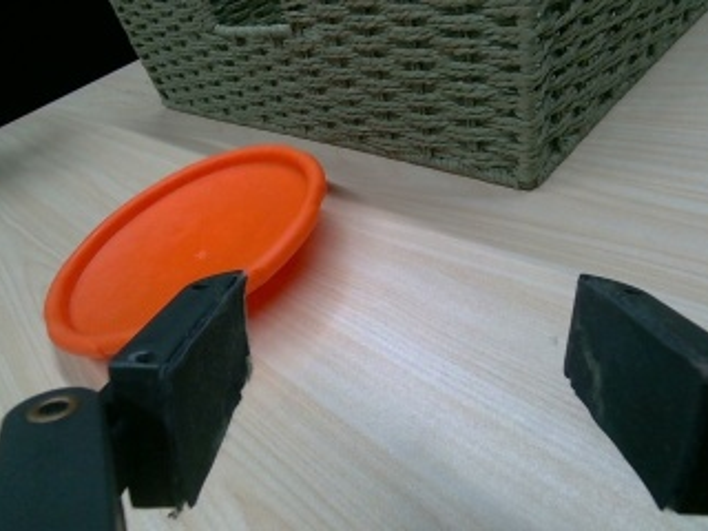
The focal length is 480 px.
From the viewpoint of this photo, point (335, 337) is 0.196 meters away.
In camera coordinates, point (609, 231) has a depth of 0.198 meters.
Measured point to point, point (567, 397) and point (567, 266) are 0.060 meters apart.
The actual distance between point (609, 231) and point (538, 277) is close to 0.039 meters.
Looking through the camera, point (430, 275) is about 0.207 meters away.
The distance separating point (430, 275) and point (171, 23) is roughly 0.297 meters.
